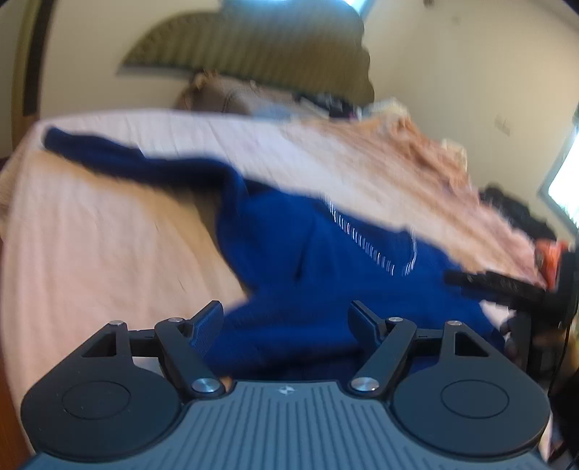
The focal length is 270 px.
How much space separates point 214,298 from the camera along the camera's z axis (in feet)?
0.657

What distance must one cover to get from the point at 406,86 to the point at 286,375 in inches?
105.65

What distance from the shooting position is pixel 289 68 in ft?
4.729

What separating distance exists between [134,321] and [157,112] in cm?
42.8

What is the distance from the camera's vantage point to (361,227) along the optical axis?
361mm

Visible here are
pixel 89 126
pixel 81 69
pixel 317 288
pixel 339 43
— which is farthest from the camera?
pixel 339 43

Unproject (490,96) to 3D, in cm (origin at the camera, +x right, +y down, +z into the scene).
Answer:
(174.6, -123.1, 156.8)

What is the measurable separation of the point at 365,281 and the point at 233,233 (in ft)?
0.467

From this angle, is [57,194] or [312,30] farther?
[312,30]

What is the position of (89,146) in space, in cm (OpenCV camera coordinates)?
(-23.0, -11.0, 24.3)

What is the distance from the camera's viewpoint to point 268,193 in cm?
29.6

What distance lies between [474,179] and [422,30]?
1.524 m

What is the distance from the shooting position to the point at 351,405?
52mm

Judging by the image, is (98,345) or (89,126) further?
(89,126)

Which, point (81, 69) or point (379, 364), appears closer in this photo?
point (379, 364)

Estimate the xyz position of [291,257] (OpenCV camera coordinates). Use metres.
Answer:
(0.005, 0.015, 0.241)

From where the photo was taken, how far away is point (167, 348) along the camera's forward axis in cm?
7.5

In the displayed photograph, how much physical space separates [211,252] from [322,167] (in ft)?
1.122

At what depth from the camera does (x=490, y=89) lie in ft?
5.081

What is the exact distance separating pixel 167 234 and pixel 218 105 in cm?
97.5

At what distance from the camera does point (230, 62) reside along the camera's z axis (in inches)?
46.59

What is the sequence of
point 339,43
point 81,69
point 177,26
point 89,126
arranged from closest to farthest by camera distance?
point 89,126, point 81,69, point 177,26, point 339,43

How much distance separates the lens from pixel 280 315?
0.628 ft
